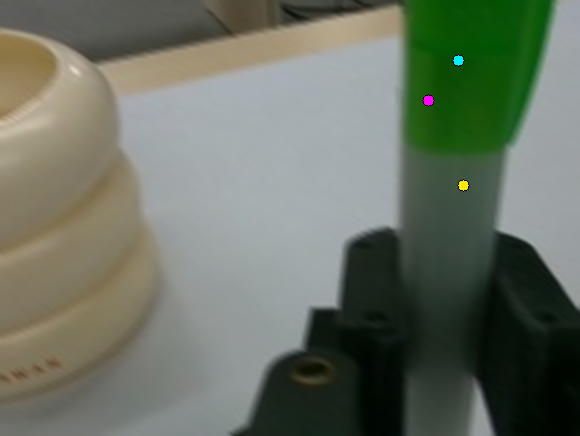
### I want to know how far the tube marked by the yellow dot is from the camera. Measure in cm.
7.5

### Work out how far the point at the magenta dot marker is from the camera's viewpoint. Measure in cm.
7.1

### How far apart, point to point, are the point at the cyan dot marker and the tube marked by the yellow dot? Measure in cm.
1.7

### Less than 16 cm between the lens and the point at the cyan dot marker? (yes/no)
yes

